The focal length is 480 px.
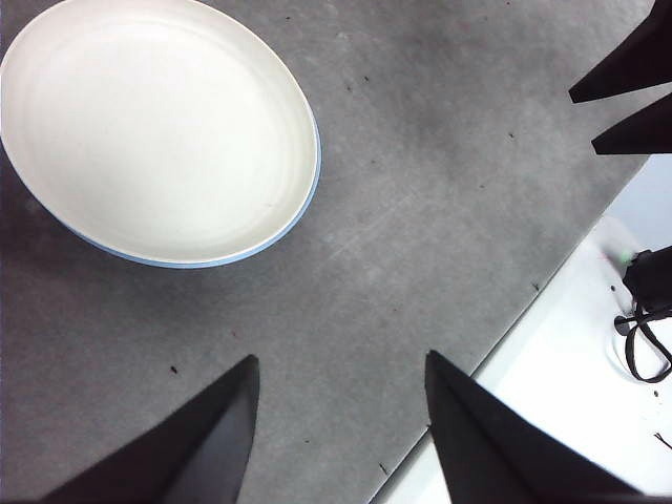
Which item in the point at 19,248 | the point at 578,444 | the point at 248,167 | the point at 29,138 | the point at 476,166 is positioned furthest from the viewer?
the point at 476,166

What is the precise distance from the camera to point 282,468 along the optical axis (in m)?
0.311

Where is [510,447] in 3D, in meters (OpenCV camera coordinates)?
(0.027, 0.031, 0.077)

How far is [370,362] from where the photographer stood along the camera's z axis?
35.7 centimetres

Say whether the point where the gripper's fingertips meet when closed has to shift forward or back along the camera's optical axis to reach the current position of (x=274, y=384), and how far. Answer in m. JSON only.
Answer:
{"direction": "forward", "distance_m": 0.202}

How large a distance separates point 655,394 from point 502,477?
487mm

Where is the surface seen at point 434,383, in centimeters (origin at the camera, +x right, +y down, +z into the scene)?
(2.0, 3.0, 10.8)

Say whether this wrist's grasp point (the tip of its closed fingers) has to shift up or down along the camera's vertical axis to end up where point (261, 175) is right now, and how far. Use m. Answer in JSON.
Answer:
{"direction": "up", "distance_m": 0.086}

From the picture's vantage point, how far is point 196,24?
346mm

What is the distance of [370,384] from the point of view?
0.352 meters

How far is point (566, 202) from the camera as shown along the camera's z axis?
0.498 metres

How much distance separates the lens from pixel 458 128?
468 mm

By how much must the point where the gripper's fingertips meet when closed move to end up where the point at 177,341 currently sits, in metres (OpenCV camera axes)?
(-0.108, 0.028, 0.186)

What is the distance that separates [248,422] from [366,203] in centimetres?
30.4

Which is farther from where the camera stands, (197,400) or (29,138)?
(29,138)

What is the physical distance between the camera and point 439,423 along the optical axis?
0.350 feet

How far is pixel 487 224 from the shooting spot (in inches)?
17.54

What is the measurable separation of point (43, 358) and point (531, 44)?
0.569m

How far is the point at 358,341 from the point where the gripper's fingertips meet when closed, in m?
0.239

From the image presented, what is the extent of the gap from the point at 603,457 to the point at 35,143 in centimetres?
48.7

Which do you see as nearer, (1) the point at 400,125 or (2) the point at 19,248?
(2) the point at 19,248

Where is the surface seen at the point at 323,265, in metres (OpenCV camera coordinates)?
(-0.015, 0.010, 0.368)

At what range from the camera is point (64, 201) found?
27.2 centimetres

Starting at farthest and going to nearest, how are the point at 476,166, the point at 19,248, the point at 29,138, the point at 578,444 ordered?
the point at 476,166
the point at 578,444
the point at 19,248
the point at 29,138

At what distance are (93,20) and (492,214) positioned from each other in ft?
1.159

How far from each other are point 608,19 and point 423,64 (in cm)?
34.5

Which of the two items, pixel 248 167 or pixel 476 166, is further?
pixel 476 166
